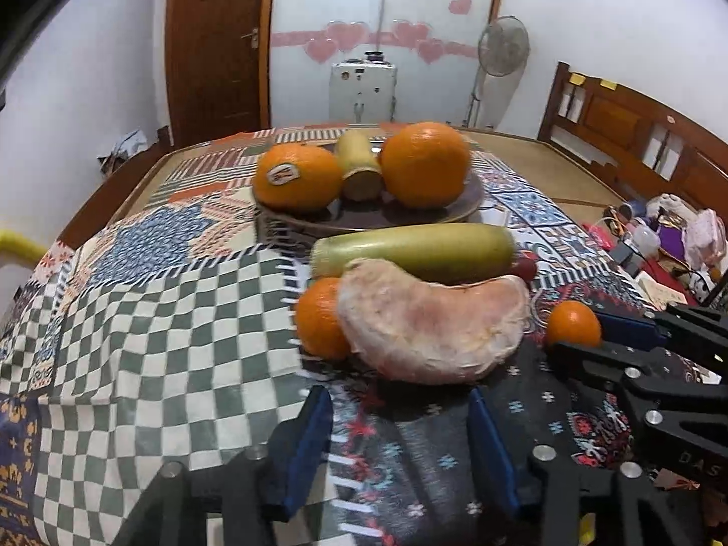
A horizontal line sweeps up the photo from the bottom edge. Which of the fan or the peeled pomelo segment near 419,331 does it touch first?
the peeled pomelo segment

Would someone who claims the fan lies right of the image centre be mistaken?
no

Suppose you tipped the photo onto its side so its top edge faced right. Which of the fan or the long yellow-green fruit near 436,252 would sit nearer the left edge?
the long yellow-green fruit

